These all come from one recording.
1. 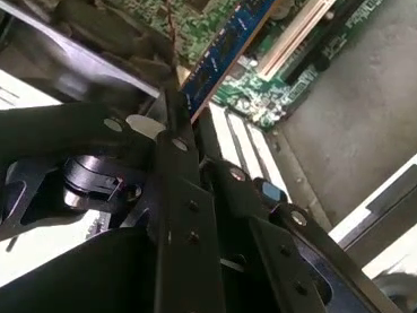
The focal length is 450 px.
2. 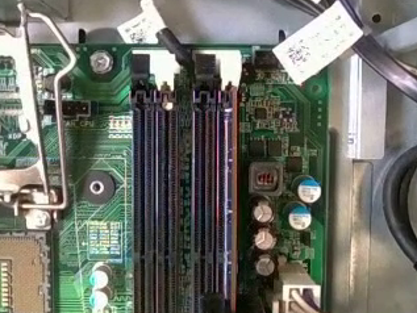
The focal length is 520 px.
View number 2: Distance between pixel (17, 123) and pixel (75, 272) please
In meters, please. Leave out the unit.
0.057

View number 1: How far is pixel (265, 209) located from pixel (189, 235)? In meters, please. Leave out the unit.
0.041

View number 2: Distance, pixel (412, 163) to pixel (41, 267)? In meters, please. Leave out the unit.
0.139

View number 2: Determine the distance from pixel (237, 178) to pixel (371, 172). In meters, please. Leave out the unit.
0.054

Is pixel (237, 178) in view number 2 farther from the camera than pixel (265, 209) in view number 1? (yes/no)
Yes

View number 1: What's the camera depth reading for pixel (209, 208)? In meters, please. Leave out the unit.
0.095

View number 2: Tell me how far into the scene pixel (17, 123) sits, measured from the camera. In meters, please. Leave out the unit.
0.180

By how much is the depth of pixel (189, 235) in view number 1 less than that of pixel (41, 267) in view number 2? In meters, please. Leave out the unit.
0.098

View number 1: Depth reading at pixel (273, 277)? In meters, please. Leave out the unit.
0.084

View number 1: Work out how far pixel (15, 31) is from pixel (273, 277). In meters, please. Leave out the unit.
0.146

